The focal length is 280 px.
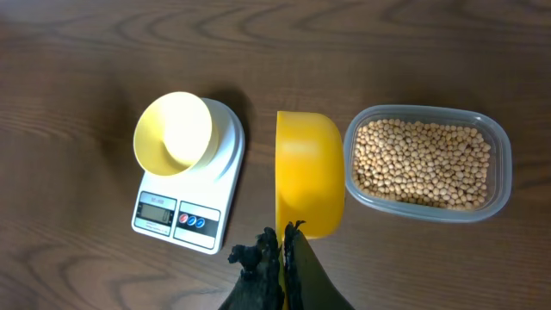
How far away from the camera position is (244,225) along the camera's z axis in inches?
15.60

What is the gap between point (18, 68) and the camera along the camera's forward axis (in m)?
0.63

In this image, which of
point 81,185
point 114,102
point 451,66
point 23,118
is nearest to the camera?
point 451,66

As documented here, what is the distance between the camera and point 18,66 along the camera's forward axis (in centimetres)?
63.1

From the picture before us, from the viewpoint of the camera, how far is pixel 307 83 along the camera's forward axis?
0.43 m

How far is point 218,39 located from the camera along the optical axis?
499 mm

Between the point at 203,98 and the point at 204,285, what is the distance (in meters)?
0.27

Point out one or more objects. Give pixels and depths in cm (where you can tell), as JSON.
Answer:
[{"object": "beans", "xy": [422, 164], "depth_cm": 31.0}, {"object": "yellow scoop", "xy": [306, 184]}, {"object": "clear tub", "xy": [504, 164]}]

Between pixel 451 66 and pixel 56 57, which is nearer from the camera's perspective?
pixel 451 66

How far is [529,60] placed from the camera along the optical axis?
0.36 metres

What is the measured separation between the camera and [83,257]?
0.45 metres

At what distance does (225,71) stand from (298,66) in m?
0.13

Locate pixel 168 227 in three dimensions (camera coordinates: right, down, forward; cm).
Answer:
(-15.3, 10.9, 40.7)

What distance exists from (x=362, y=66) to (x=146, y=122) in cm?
32.4

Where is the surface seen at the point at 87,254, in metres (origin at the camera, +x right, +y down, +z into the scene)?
(-0.302, 0.164, 0.451)

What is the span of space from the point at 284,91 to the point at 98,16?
48.0cm

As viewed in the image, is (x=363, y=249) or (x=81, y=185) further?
(x=81, y=185)

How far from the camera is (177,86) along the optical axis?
495mm
